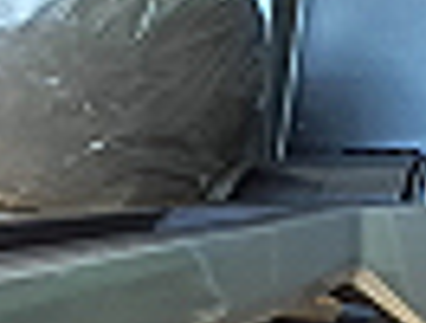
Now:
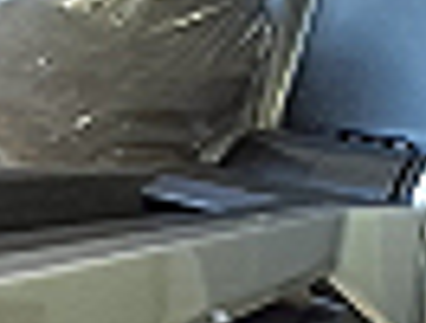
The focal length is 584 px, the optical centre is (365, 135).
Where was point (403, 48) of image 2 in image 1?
[392, 63]
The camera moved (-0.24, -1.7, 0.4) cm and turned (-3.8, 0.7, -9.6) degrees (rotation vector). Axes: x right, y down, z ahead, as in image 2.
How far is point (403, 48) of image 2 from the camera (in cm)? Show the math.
In image 1: (392, 63)
Lens distortion: small
With the camera's turn undone = (392, 63) rotated by (3.8, -0.7, 9.6) degrees = (400, 29)
Disparity in y = 29 - 48 = -19 px
Pixels from centre = 29 - 135 = -106 px
Depth = (focal length * move down - pixels from centre * move ahead) / disparity = (584 * (-1.7) - (-106) * 0.4) / (-19) = (-992.8 - (-42.4)) / (-19) = -950.4 / (-19) = 50.0 cm
